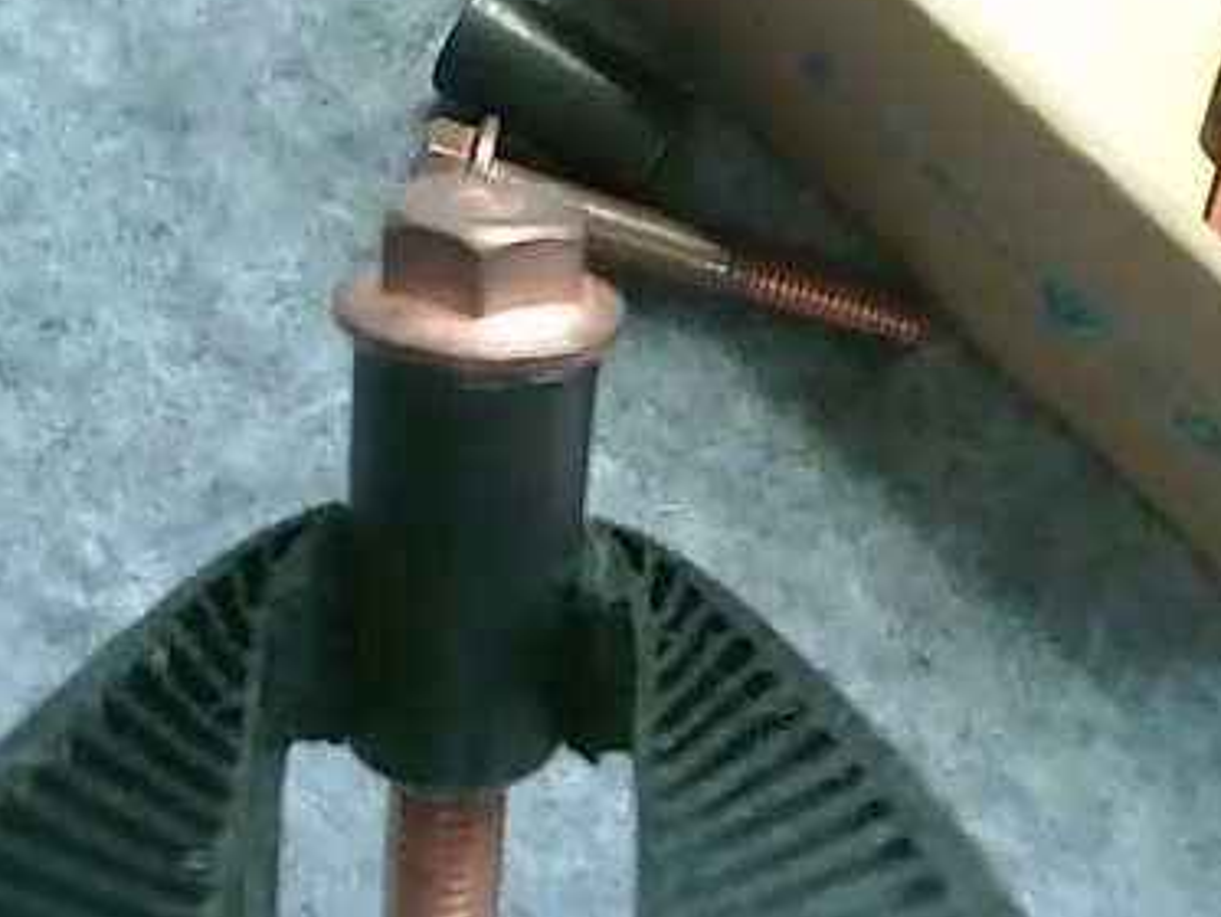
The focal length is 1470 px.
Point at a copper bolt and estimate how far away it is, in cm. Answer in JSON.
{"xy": [636, 237], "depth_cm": 20.4}
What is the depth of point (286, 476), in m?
0.20
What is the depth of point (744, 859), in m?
0.09
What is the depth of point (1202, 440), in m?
0.19
